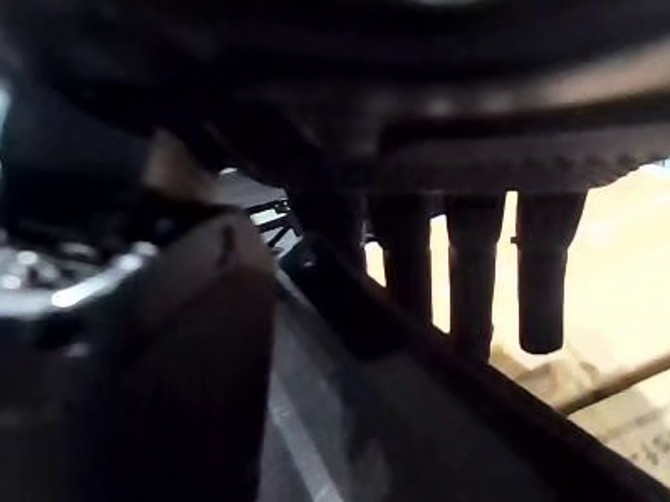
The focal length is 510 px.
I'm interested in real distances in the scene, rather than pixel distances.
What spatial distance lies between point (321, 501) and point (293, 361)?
27mm

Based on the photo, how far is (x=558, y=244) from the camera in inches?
4.26

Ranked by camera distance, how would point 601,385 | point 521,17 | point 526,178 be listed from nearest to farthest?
point 521,17 < point 526,178 < point 601,385

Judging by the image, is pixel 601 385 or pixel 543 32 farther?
pixel 601 385

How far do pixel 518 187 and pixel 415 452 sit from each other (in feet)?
0.139

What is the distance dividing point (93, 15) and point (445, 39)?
0.103ft

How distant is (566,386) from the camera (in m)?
0.139

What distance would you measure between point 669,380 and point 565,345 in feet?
0.104

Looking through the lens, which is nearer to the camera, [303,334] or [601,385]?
[303,334]

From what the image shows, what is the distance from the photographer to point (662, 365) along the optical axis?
0.135 meters

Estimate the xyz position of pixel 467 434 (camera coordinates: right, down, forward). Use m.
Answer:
(0.020, 0.028, 0.072)

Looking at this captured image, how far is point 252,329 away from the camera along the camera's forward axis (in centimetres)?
6.7

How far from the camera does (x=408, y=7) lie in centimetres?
4.6

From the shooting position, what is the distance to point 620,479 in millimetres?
61

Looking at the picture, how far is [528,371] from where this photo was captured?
14.9cm

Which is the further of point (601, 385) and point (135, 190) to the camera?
point (601, 385)

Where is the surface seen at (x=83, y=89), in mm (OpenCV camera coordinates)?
(-25, -16, 58)

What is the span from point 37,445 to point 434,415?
5.1cm

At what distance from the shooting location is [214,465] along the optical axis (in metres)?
0.062

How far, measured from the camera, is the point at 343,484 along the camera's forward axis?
7.9 centimetres

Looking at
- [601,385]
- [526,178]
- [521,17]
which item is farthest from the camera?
[601,385]

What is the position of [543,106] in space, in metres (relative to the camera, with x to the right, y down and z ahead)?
(0.022, -0.015, 0.053)

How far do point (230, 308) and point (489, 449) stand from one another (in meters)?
0.042
